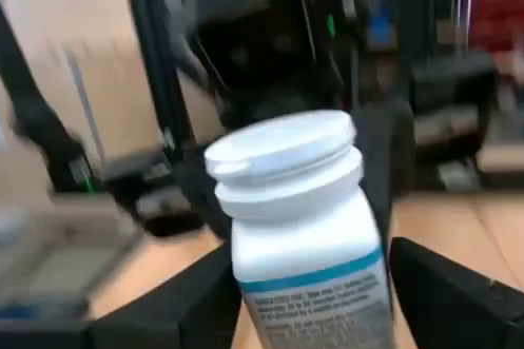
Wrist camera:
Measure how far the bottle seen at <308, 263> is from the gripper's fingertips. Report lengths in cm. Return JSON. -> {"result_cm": 3.4}
